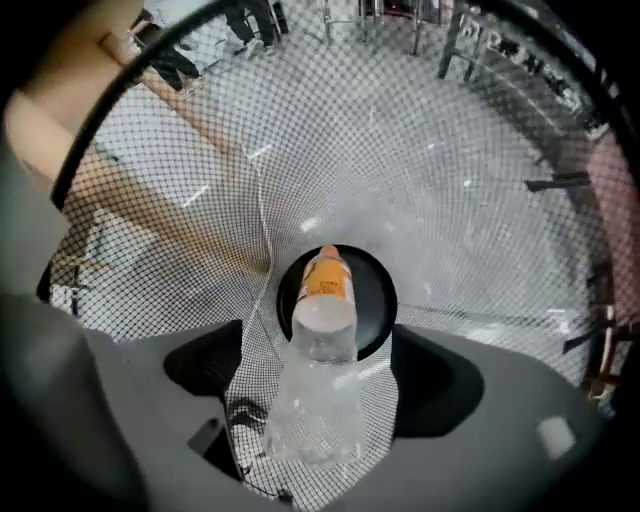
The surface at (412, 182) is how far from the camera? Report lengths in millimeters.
286
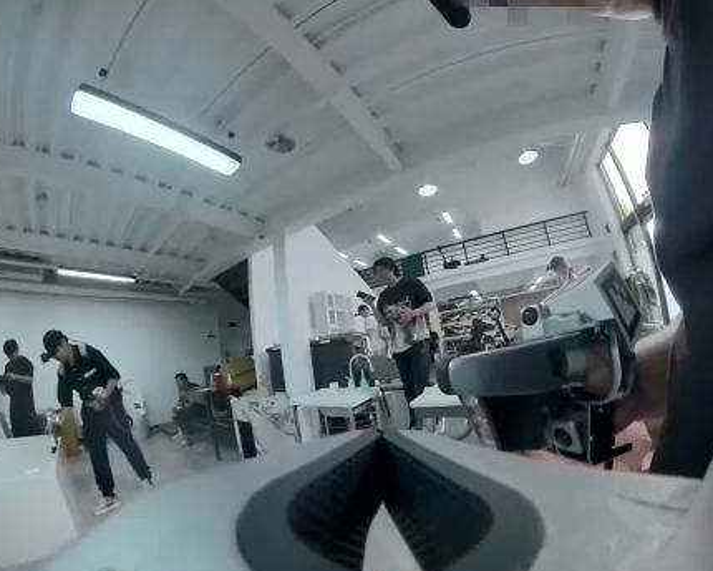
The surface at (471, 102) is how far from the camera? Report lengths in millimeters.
1642
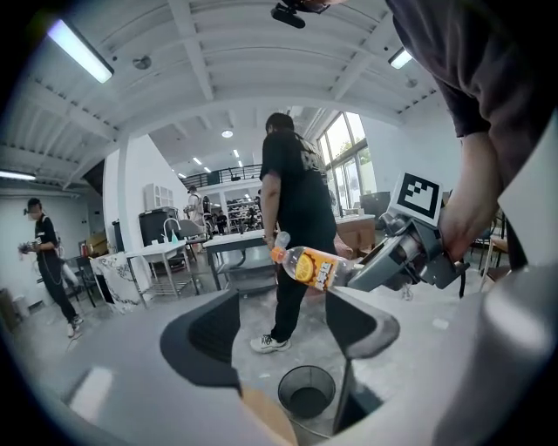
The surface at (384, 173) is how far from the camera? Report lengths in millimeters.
3009
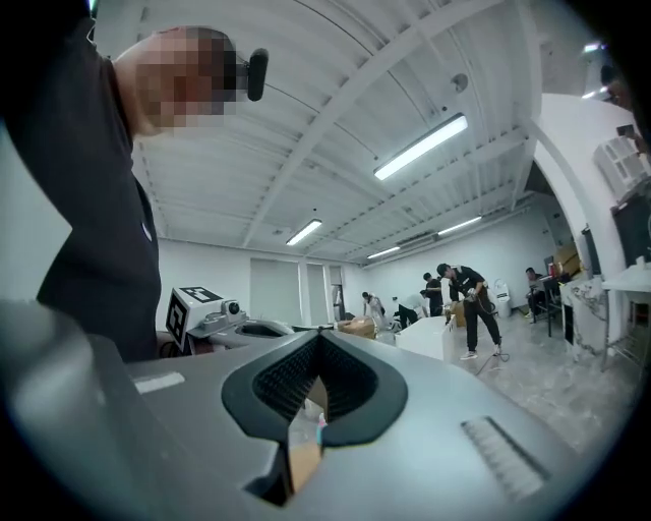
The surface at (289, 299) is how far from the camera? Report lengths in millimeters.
4344
